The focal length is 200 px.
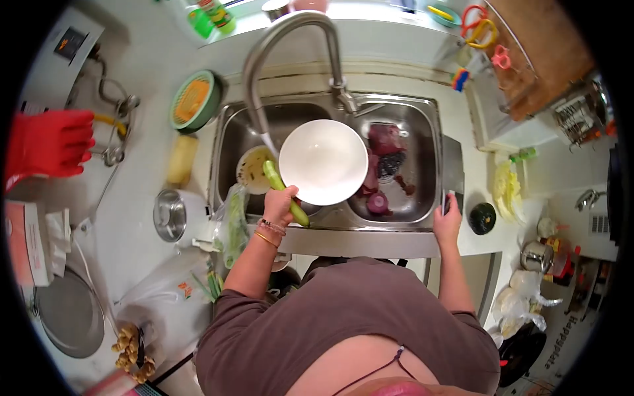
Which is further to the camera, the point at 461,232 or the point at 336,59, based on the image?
the point at 461,232

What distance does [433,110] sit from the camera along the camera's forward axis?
538mm

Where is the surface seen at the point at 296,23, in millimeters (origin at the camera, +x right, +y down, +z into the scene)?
(-23, -245, 213)

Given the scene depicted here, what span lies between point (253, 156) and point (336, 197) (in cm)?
43.6

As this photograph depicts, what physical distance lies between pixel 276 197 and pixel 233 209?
23.1cm

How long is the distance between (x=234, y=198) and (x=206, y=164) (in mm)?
173

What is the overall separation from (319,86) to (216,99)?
1.165ft

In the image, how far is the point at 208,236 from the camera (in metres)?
0.613

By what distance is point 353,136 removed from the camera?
47.0cm

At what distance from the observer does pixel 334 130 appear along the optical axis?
1.570ft

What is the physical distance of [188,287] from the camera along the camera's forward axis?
1.870 ft

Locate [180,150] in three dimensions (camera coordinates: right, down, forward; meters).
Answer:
(-0.463, -0.155, 0.591)

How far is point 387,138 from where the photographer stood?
24.61 inches

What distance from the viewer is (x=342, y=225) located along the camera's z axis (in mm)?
570

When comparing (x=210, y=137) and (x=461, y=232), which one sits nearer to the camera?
(x=461, y=232)

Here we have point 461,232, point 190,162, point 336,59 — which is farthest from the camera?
point 190,162

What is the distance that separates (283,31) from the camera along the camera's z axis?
0.217 metres

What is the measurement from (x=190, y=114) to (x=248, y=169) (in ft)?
1.030

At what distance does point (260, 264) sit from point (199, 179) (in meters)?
0.428

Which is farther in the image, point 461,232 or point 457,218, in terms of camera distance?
point 461,232

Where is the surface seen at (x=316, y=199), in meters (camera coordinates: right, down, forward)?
(0.008, 0.012, 0.464)

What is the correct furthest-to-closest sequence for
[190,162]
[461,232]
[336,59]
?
[190,162]
[461,232]
[336,59]

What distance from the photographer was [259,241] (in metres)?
0.395
